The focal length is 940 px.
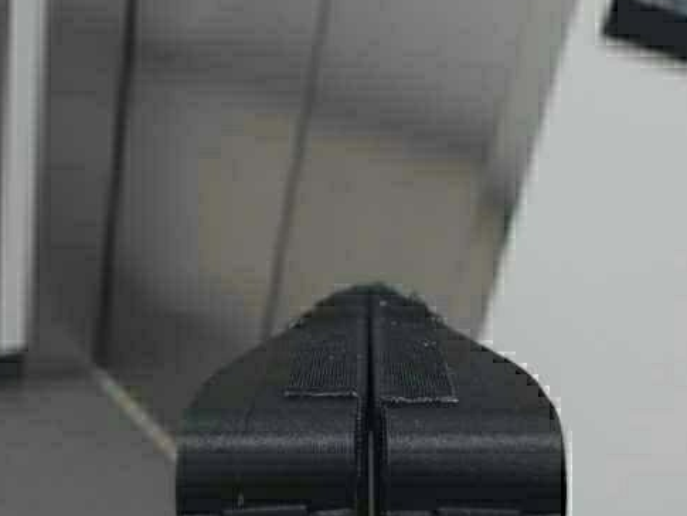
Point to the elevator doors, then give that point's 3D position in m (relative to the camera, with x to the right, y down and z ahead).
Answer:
[281,122], at (-0.091, -0.200, 1.401)

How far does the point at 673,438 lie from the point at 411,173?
559 millimetres

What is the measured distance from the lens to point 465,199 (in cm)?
112.1

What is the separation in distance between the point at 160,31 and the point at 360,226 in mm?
559

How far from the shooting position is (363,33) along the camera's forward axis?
1.25 metres

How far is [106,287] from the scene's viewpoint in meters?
1.88

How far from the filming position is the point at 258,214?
4.839 ft

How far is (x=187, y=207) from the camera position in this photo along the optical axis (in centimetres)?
161.7

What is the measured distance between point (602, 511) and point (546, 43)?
0.40 m

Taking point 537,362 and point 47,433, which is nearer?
point 537,362

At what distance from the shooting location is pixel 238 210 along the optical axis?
1512mm

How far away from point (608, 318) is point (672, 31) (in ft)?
0.75

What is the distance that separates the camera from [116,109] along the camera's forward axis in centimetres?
173.4

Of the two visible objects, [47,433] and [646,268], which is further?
[47,433]

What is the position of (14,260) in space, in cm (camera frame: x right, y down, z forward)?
(-61.7, 0.4, 180.6)

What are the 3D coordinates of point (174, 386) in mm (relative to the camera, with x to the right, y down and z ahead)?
(-307, 234, 1735)

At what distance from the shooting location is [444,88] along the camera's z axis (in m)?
1.14
